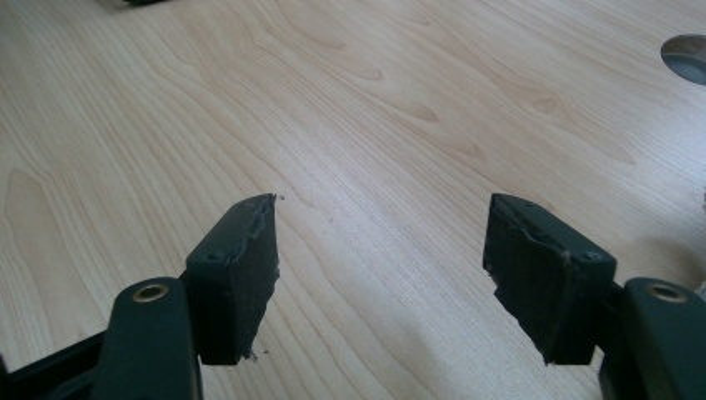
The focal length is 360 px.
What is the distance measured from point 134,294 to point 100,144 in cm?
21.6

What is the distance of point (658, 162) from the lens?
0.198 m

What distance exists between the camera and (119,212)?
20.7cm

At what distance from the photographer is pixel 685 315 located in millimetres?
58

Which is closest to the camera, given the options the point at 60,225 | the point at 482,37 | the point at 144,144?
the point at 60,225

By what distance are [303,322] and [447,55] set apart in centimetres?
19.8

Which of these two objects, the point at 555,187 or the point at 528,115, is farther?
the point at 528,115

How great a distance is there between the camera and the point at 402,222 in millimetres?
192

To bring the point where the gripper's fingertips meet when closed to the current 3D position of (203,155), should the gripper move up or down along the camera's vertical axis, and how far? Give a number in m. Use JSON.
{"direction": "up", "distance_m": 0.034}

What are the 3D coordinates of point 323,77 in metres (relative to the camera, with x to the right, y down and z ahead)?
(-0.019, -0.084, 0.248)

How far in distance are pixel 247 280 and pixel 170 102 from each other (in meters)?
0.219

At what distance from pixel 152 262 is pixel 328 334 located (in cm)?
10.2

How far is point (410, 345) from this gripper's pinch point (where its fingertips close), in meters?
0.079

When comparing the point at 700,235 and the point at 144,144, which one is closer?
the point at 700,235

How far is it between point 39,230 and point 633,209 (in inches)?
12.80

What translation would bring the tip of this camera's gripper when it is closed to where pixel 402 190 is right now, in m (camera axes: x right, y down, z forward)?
(0.019, -0.012, 0.089)

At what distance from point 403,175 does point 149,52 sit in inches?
8.65

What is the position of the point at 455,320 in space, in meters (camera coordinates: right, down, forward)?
(0.048, 0.056, 0.166)

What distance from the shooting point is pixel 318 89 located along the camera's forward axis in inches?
9.56

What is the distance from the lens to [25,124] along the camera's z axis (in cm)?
24.6

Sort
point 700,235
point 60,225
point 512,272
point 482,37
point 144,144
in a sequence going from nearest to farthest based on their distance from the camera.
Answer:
point 512,272 → point 700,235 → point 60,225 → point 144,144 → point 482,37

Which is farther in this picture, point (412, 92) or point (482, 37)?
point (482, 37)

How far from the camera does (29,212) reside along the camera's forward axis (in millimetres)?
211

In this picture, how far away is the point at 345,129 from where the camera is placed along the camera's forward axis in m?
0.224

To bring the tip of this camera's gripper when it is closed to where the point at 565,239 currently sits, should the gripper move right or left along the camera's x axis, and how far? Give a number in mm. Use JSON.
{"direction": "right", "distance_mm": 35}

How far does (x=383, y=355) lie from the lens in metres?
0.161

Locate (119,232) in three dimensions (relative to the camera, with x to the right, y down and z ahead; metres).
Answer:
(-0.130, 0.018, 0.200)
